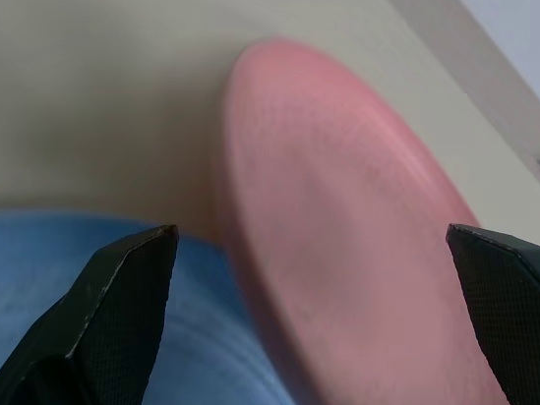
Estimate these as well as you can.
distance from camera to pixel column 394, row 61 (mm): 294
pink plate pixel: column 358, row 252
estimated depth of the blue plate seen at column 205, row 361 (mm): 114
